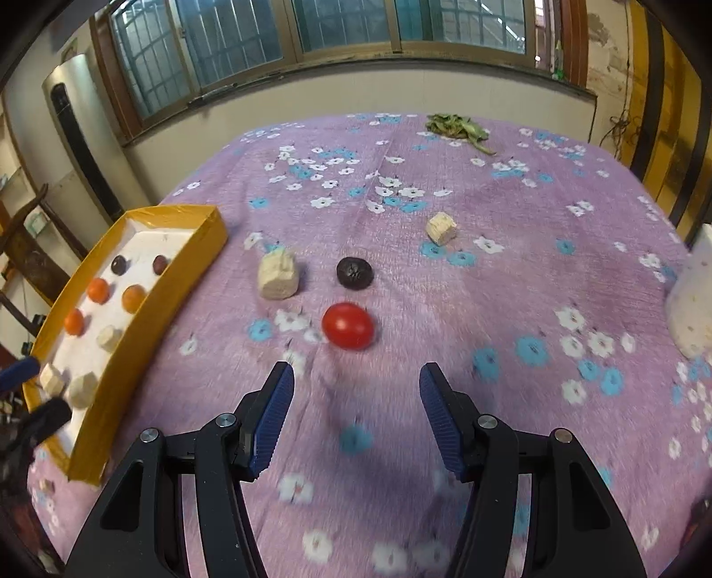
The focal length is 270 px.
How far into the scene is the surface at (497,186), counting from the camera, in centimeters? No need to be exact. Estimated at 27 centimeters.
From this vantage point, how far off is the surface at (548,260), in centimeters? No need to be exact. It's 19 centimeters away.
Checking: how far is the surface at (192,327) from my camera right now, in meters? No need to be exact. 0.21 meters or so.
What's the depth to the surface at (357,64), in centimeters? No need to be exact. That's 82 centimeters.
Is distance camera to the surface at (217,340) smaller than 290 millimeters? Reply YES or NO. YES
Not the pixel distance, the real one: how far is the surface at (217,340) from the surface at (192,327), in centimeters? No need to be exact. Looks like 4 centimeters.
